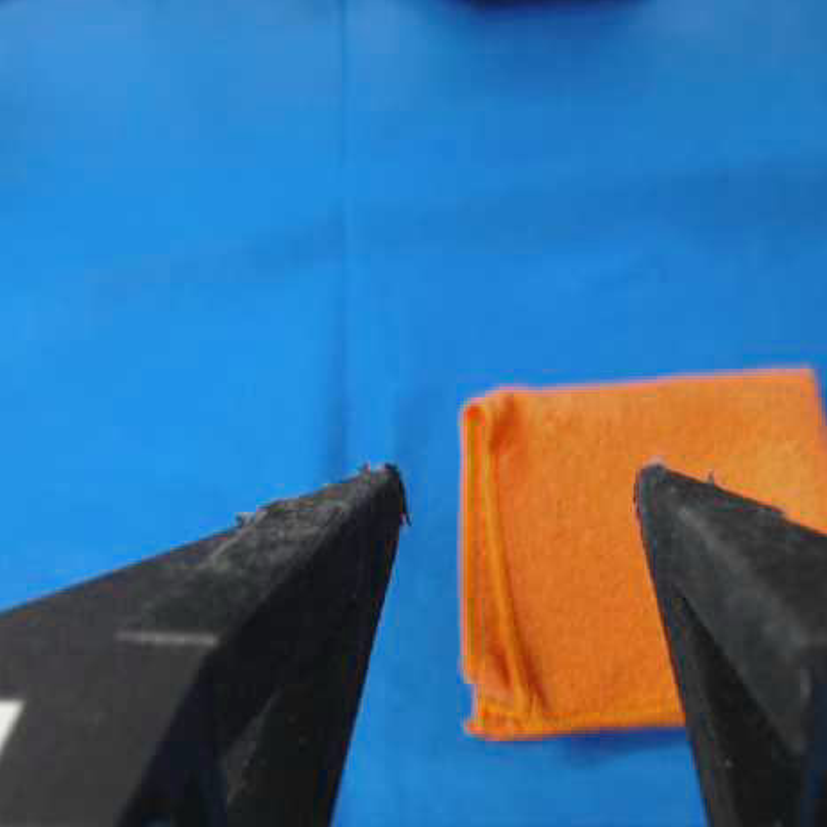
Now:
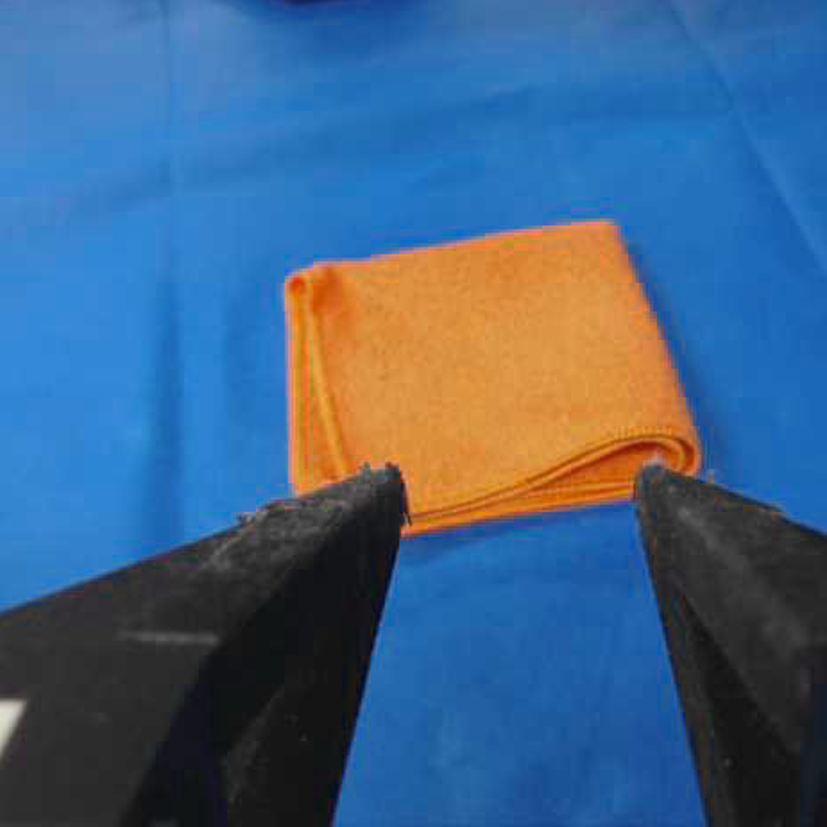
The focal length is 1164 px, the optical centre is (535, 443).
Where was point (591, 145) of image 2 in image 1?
[791, 252]
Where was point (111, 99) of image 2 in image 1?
[285, 117]
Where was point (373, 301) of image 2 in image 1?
[551, 438]
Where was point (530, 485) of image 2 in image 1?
hidden
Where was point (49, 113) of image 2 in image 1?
[219, 127]
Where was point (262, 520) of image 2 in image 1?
on the gripper
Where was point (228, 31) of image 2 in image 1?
[409, 42]
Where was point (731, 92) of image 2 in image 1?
out of view
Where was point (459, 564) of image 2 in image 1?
[621, 772]
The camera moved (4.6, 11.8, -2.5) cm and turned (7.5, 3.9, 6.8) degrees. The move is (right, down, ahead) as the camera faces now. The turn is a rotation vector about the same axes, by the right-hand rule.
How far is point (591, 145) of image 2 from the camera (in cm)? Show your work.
Match in image 1: (791, 252)
Lens distortion: small
Without the rotation = (791, 252) rotated by (-7.5, -3.9, -6.8) degrees = (691, 384)
Disparity in y = 384 - 145 = 239 px
Pixels from centre = 384 - 443 = -59 px
Depth = (focal length × move down - pixels from centre × move ahead) / disparity = (1164 × 11.8 - (-59) × (-2.5)) / 239 = (13735.2 - 147.5) / 239 = 13587.7 / 239 = 56.9 cm
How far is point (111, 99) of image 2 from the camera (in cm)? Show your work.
Match in image 1: (285, 117)
Lens distortion: small
Without the rotation = (285, 117) rotated by (-7.5, -3.9, -6.8) degrees = (181, 308)
Disparity in y = 308 - 99 = 209 px
Pixels from centre = 308 - 443 = -135 px
Depth = (focal length × move down - pixels from centre × move ahead) / disparity = (1164 × 11.8 - (-135) × (-2.5)) / 209 = (13735.2 - 337.5) / 209 = 13397.7 / 209 = 64.1 cm
